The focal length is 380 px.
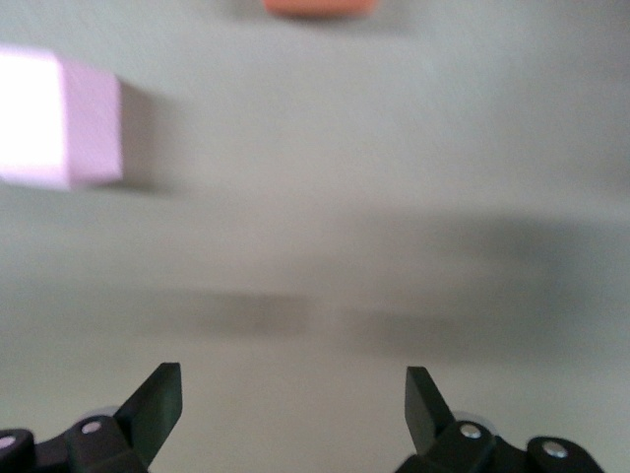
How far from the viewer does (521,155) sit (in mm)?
250

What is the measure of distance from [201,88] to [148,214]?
8.7 cm

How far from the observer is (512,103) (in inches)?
9.50

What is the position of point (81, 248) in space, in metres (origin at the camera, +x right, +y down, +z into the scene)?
(-0.158, 0.005, 0.253)

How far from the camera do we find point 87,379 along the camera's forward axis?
277 millimetres

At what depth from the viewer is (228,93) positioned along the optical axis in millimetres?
233

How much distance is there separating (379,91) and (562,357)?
0.242 m

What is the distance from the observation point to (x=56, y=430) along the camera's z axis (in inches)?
11.27

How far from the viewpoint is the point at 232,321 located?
271 mm

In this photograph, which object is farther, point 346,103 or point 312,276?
point 312,276

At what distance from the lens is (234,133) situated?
239 millimetres

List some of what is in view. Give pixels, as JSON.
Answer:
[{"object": "orange-red block", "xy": [321, 7]}]

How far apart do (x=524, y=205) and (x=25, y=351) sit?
364 millimetres

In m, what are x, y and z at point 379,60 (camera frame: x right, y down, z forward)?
(0.037, -0.110, 0.232)

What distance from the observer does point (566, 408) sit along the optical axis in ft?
0.994

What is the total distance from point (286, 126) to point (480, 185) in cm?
13.3

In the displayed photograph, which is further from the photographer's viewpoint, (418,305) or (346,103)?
(418,305)
